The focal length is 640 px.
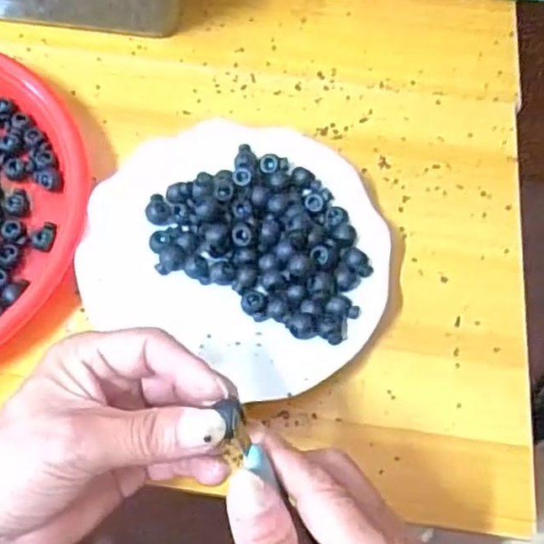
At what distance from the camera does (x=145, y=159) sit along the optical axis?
410mm

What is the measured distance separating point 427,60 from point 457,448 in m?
0.29

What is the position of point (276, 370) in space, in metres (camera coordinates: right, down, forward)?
(0.002, 0.057, 0.368)

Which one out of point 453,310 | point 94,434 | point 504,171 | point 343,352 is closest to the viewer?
point 94,434

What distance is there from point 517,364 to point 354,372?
0.10 metres

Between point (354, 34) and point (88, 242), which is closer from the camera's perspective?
point (88, 242)

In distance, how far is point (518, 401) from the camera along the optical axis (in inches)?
15.22

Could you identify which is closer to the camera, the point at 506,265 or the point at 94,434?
the point at 94,434

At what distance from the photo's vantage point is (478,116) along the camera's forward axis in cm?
47.7

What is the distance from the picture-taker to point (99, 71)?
1.534 feet

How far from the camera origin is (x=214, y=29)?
493 mm

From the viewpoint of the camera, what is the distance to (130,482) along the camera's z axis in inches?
11.72

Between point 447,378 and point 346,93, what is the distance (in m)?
0.22

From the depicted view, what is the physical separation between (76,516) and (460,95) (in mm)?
385

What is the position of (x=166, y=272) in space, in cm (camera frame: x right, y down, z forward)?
(-6.6, 0.0, 39.4)

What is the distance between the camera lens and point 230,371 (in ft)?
1.21

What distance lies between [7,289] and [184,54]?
22.4cm

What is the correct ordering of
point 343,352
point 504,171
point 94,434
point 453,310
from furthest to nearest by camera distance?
point 504,171
point 453,310
point 343,352
point 94,434

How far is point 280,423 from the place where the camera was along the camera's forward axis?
370 mm

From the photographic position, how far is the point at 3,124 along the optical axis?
0.43m

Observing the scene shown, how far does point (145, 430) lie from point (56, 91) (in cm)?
29.4

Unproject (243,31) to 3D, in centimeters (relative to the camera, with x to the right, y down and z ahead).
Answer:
(-2.2, -18.3, 49.4)
